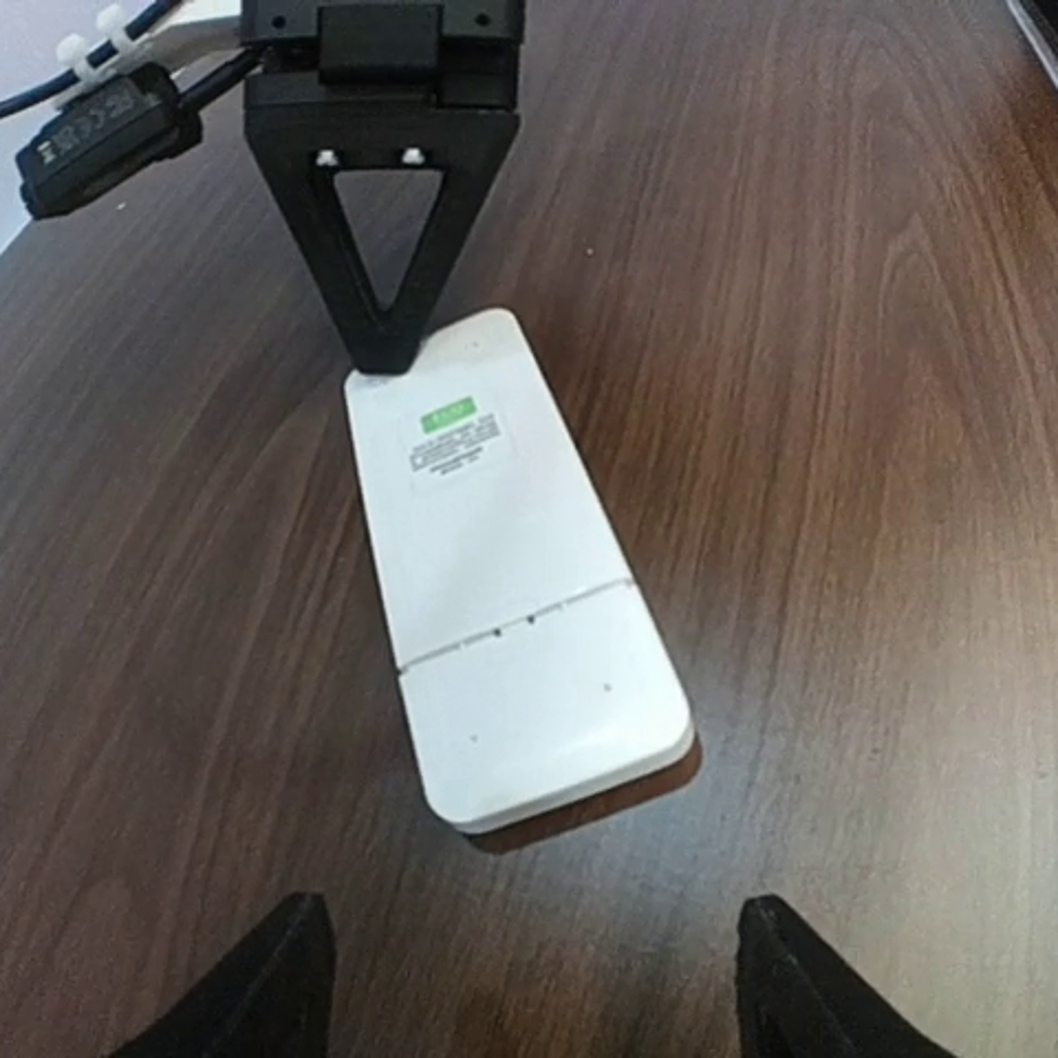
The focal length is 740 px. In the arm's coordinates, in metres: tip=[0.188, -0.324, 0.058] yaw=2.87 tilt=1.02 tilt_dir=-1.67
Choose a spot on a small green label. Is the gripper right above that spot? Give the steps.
Small green label: pixel (459, 408)
Where the gripper would land: (600, 945)
Gap right in the picture ≈ -0.027 m
Gap up in the picture ≈ 0.128 m
Picture right, in the arm's axes = (cos(yaw), sin(yaw)) = (cos(2.87), sin(2.87)) = (-0.963, 0.268)
Picture up, in the arm's axes = (-sin(yaw), cos(yaw)) = (-0.268, -0.963)
Move = gap right × picture right + gap up × picture up = -0.027 × (-0.963, 0.268) + 0.128 × (-0.268, -0.963) = (-0.008, -0.131) m
Goal = tip + move = (0.188, -0.324) + (-0.008, -0.131) = (0.180, -0.455) m
Length of the move = √((-0.008)² + (-0.131)²) = 0.131 m
Lined up (within 0.02 m)? 0.131 ≥ 0.02, so no
